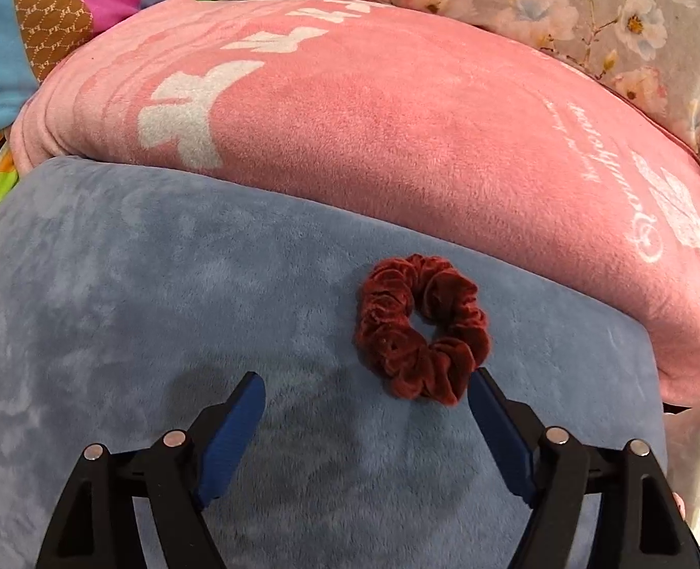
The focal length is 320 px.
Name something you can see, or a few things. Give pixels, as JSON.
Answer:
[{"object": "red scrunchie", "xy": [423, 328]}]

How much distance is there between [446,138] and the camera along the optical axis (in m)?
0.187

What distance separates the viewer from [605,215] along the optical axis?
0.174 meters

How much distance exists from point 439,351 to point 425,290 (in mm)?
37

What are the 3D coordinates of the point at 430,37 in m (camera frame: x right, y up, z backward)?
(0.107, 0.343, -0.329)

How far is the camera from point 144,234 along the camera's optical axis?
0.588 feet

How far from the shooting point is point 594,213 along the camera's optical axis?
0.174 m

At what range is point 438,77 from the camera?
0.797 feet

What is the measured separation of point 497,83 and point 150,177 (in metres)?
0.363

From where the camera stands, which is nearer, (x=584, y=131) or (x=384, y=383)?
(x=384, y=383)

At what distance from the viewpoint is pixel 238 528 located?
10.5cm

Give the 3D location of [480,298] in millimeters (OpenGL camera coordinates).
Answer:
(83, -9, -189)

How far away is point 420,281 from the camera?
16.8cm

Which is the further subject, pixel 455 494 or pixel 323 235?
pixel 323 235

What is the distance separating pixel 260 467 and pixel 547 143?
299 millimetres

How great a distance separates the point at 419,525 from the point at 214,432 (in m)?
0.107

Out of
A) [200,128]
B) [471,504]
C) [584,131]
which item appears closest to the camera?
[471,504]

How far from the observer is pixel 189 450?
0.227 feet
